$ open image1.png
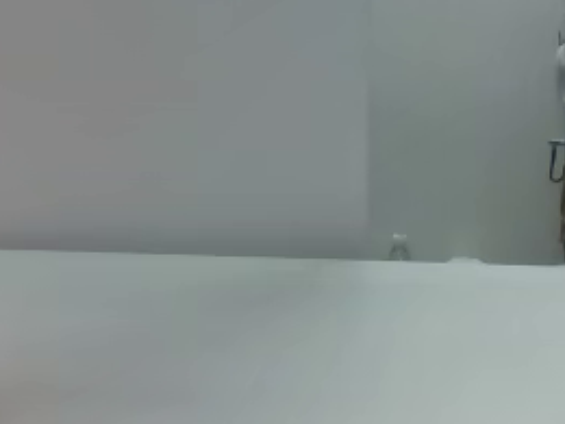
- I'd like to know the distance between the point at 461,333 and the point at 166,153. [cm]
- around 22cm
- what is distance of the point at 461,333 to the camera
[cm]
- around 65cm
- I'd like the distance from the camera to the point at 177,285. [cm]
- around 72cm
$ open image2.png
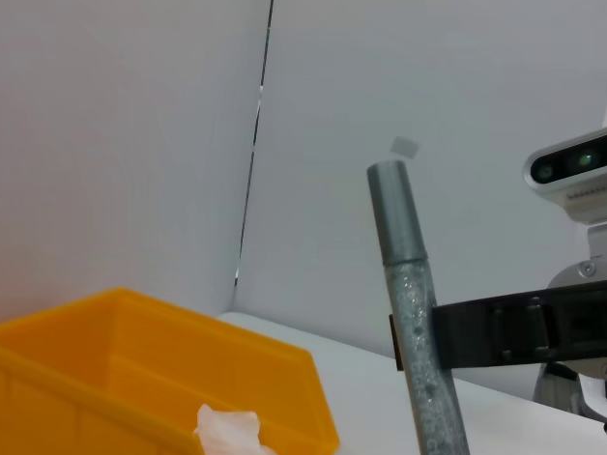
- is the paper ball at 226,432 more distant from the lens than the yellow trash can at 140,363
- no
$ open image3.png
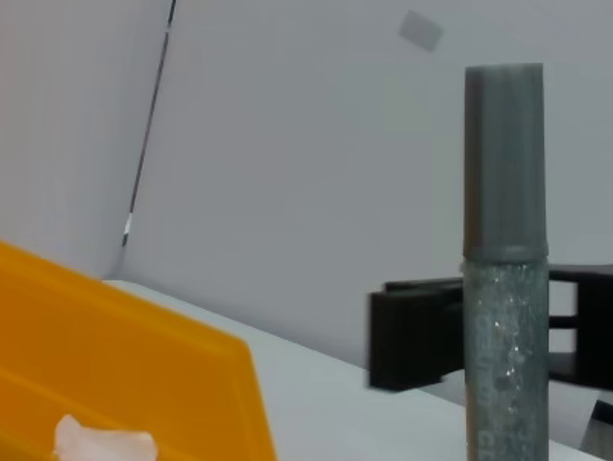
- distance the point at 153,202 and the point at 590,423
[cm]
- around 39cm
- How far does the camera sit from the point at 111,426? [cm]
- around 44cm
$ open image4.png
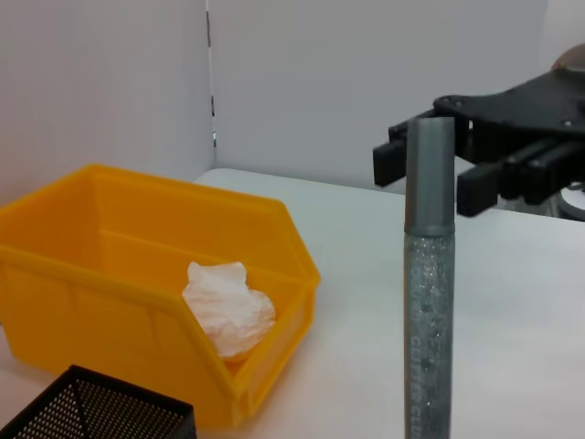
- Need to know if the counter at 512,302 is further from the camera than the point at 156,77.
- no
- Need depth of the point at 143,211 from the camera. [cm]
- around 47cm
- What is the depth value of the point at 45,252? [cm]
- around 45cm
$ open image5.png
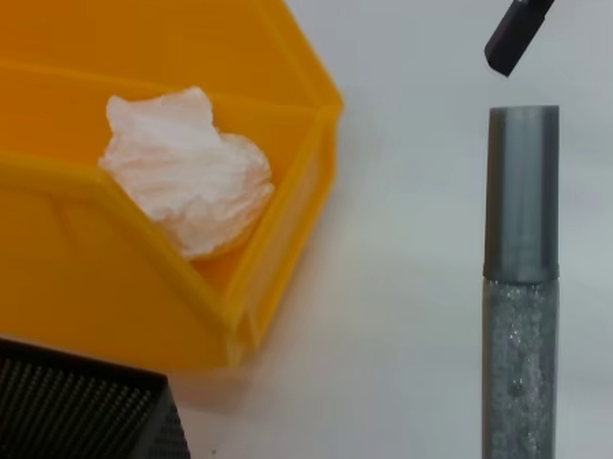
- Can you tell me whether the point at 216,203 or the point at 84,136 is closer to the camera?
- the point at 216,203
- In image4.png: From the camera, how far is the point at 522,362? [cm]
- around 45cm
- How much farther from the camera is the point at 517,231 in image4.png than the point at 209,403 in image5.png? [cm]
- 30cm
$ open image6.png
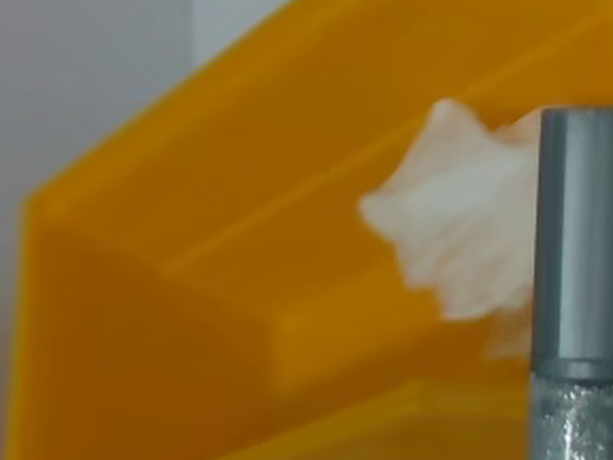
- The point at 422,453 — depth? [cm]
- around 33cm
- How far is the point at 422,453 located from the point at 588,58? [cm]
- around 13cm
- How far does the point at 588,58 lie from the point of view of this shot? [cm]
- around 39cm
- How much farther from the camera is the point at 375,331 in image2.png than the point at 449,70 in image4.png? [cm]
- 10cm
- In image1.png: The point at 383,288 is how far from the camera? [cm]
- around 71cm
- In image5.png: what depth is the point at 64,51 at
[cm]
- around 40cm
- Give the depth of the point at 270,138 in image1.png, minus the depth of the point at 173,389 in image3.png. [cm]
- 35cm
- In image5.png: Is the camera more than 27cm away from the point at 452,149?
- yes
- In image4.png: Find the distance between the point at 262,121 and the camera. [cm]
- around 77cm
